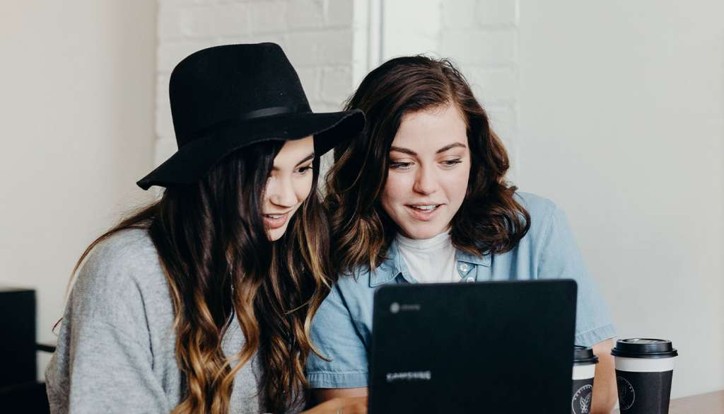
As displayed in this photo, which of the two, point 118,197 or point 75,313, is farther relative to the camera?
point 118,197

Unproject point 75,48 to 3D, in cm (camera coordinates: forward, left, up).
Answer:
(254, 84, 47)

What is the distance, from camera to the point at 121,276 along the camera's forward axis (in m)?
1.24

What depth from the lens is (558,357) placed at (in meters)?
0.94

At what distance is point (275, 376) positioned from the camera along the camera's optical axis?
1.43 metres

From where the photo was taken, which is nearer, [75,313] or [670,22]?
[75,313]

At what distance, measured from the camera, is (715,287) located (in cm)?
185

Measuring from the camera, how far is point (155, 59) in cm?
238

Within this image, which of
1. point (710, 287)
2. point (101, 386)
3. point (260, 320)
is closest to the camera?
point (101, 386)

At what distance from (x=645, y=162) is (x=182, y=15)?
120 cm

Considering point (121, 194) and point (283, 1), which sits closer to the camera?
point (283, 1)

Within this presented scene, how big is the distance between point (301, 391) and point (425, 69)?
0.63 meters

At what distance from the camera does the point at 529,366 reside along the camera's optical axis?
923mm

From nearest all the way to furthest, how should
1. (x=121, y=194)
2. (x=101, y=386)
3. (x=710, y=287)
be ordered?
(x=101, y=386)
(x=710, y=287)
(x=121, y=194)

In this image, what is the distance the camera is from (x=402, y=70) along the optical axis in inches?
62.3

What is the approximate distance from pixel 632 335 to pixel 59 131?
1.71m

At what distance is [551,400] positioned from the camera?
0.94 meters

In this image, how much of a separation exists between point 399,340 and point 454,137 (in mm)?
736

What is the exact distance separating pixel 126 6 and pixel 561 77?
4.08 feet

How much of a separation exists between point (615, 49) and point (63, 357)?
1342mm

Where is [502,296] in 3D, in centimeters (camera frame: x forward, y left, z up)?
(90, -15, -9)

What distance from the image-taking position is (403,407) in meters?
0.87

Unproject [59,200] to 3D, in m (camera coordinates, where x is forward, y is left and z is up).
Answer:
(2.59, 0.91, 0.02)
